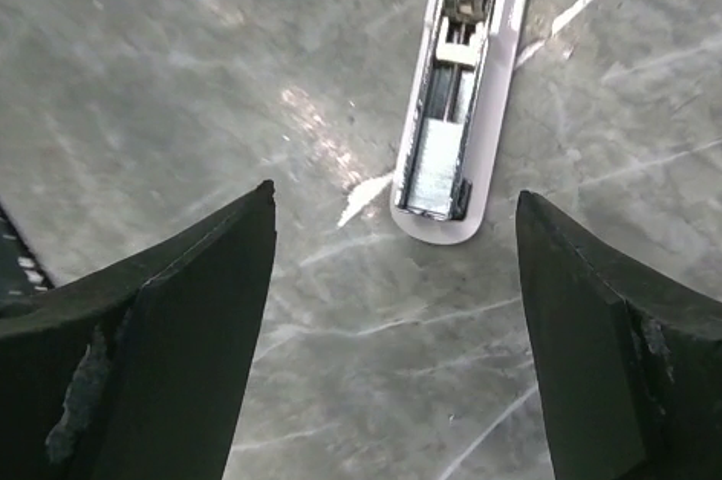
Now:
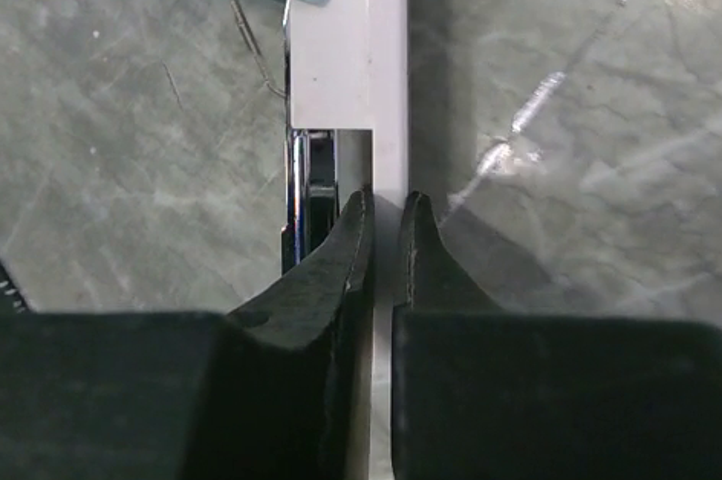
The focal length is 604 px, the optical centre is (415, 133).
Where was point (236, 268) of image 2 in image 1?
[256, 130]
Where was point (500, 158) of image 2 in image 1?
[538, 52]
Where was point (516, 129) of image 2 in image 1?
[554, 30]
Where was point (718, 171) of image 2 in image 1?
[704, 78]
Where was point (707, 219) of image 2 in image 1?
[692, 112]
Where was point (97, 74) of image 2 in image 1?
out of view
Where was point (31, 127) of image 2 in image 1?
out of view
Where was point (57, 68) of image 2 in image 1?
out of view
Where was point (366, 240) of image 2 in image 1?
on the gripper
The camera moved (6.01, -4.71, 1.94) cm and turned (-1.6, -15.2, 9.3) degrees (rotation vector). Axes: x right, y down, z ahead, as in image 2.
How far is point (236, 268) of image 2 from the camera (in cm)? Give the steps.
Match in image 1: (256, 130)
Lens distortion: small
Corrected for the turn = (256, 130) rotated by (1.6, 15.2, -9.3) degrees = (419, 126)
Shift in x = 419 - 236 = 183 px
Pixels from centre = 419 - 415 = 4 px
Depth = (focal length * move right - pixels from centre * move ahead) / shift = (604 * 6.01 - 4 * 1.94) / 183 = (3630.04 - 7.76) / 183 = 3622.28 / 183 = 19.8 cm
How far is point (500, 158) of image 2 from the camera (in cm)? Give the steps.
Match in image 1: (538, 52)
Lens distortion: small
Corrected for the turn = (538, 52) rotated by (1.6, 15.2, -9.3) degrees = (701, -8)
Shift in x = 701 - 500 = 201 px
Pixels from centre = 701 - 415 = 286 px
Depth = (focal length * move right - pixels from centre * move ahead) / shift = (604 * 6.01 - 286 * 1.94) / 201 = (3630.04 - 554.84) / 201 = 3075.2 / 201 = 15.3 cm
